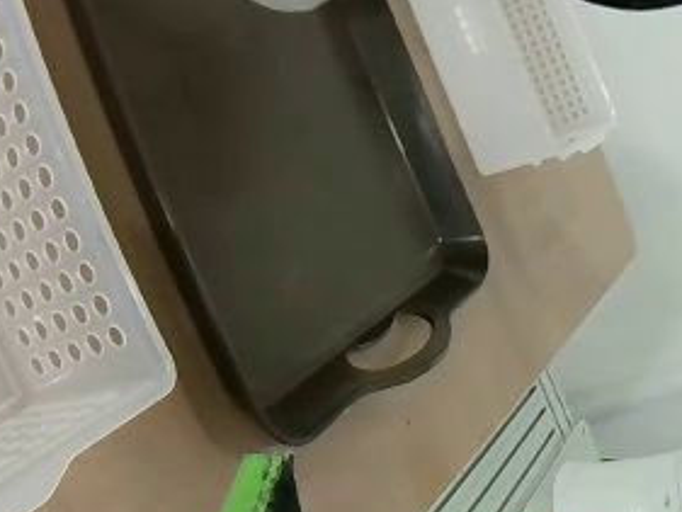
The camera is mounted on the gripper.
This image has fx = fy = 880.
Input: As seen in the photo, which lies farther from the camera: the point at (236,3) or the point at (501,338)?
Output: The point at (501,338) is more distant.
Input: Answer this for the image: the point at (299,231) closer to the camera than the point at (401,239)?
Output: Yes
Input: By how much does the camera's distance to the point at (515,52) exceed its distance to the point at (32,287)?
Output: I'd say 0.357 m.
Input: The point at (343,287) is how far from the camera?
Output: 0.516 m from the camera.
